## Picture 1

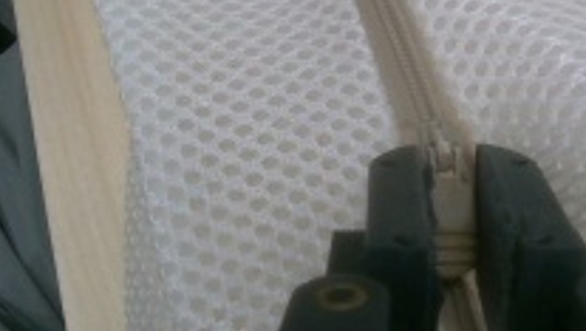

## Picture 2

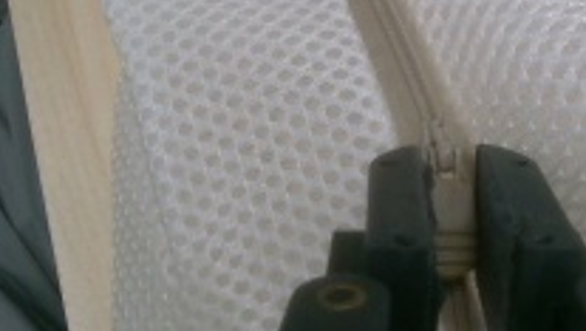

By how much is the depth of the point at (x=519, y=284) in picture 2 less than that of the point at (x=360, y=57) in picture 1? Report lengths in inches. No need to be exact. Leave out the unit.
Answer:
2
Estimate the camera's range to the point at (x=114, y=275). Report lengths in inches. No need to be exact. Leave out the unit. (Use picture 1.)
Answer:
6
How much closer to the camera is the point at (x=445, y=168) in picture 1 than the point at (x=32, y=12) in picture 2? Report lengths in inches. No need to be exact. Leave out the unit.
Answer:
4
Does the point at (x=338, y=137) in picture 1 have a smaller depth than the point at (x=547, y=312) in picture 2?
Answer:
No.
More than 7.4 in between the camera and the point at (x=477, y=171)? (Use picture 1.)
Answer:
No.
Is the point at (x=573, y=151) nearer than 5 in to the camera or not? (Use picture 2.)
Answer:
Yes.
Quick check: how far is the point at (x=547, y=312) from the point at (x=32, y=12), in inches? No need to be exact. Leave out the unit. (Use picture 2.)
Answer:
7
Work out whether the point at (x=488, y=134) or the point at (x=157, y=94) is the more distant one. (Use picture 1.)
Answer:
point at (x=157, y=94)
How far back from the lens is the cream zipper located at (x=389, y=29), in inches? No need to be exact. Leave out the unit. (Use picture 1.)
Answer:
5
